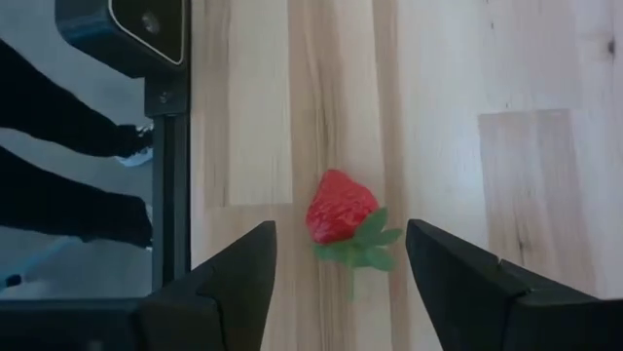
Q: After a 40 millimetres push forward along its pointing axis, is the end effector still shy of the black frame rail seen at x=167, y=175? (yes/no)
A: Yes
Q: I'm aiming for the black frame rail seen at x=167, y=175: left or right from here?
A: Left, that's it.
